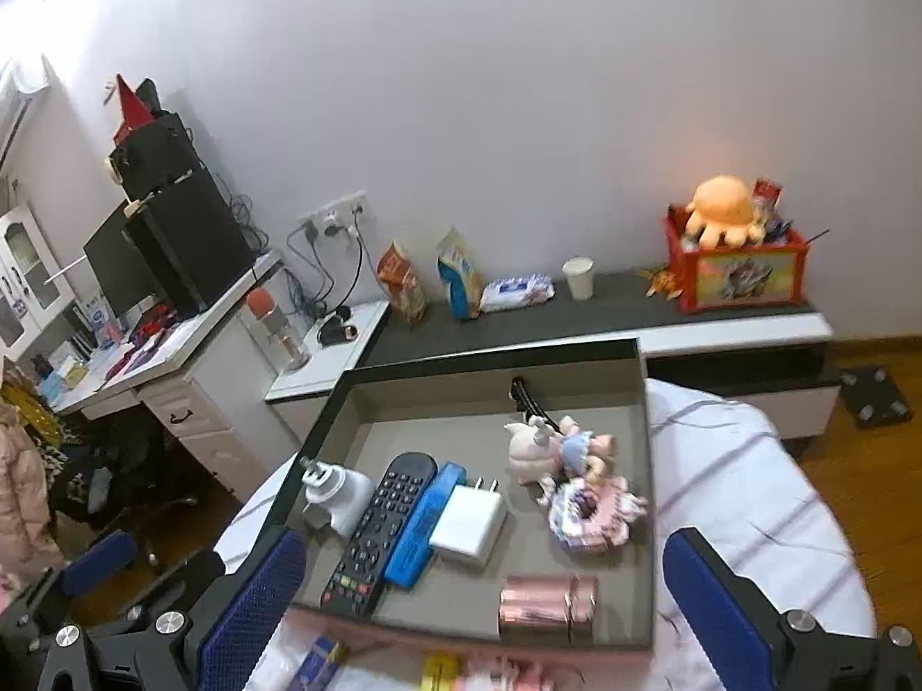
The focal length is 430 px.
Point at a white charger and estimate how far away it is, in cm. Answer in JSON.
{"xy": [471, 525], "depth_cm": 28.3}
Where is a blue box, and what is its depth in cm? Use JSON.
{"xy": [309, 681], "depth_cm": 23.6}
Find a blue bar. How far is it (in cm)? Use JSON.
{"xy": [424, 525], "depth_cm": 30.2}
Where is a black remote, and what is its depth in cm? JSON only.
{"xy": [379, 532], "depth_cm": 30.9}
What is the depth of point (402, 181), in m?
1.006
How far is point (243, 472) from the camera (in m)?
1.148
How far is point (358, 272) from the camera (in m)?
1.221
